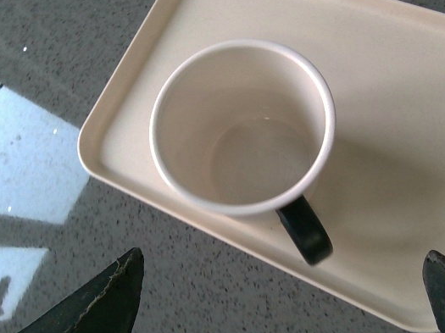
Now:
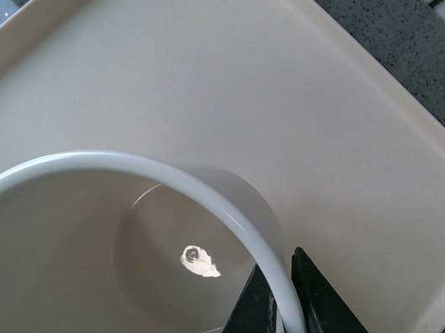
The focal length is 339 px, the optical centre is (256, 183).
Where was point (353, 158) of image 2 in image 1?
[381, 68]
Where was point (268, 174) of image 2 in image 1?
hidden
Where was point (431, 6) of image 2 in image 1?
out of view
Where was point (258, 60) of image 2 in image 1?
[280, 32]
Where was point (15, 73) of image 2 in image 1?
[124, 104]
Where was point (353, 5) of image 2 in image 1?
out of view
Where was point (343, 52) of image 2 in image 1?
[341, 0]
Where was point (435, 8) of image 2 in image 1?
out of view
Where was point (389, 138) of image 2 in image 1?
[405, 43]
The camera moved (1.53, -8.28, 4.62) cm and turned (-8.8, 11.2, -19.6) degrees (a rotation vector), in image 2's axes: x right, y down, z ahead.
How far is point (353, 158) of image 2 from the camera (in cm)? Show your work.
In image 1: (381, 68)
Lens distortion: small
With the camera's turn undone = (381, 68) rotated by (8.8, -11.2, 19.6) degrees = (355, 55)
Disparity in y = 55 - 158 = -103 px
Pixels from centre = 55 - 183 = -128 px
Depth = (focal length * move down - pixels from centre * move ahead) / disparity = (339 * (-8.28) - (-128) * 4.62) / (-103) = (-2806.92 - (-591.36)) / (-103) = -2215.56 / (-103) = 21.5 cm
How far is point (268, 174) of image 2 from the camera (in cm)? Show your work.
In image 1: hidden, so can't triangulate
Depth by eye ≈ 20.7 cm
